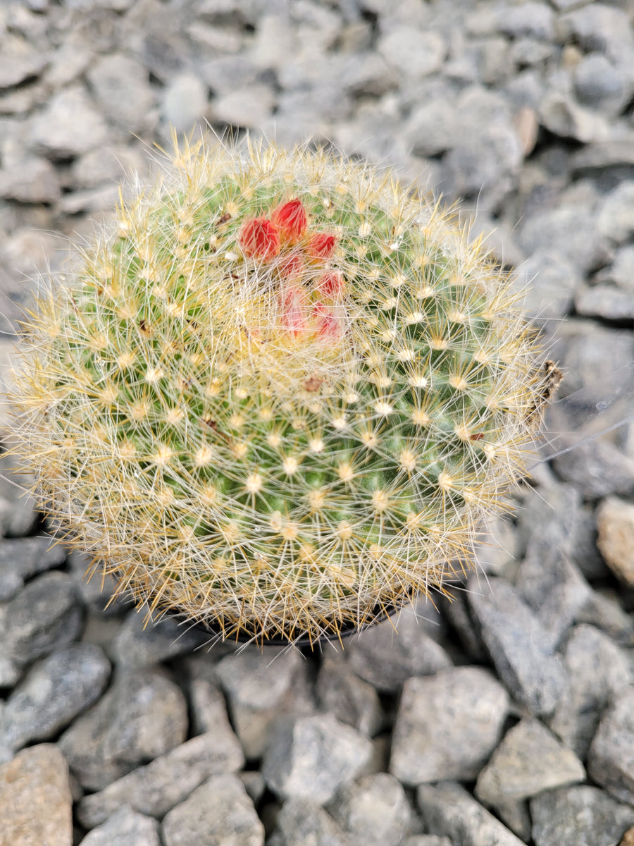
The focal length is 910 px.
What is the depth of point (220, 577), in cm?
16.1
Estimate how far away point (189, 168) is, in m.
0.194
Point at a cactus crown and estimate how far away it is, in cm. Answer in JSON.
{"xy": [275, 390], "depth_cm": 15.8}
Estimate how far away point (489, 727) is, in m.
0.198
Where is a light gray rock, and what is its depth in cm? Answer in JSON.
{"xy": [166, 777], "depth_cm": 19.1}
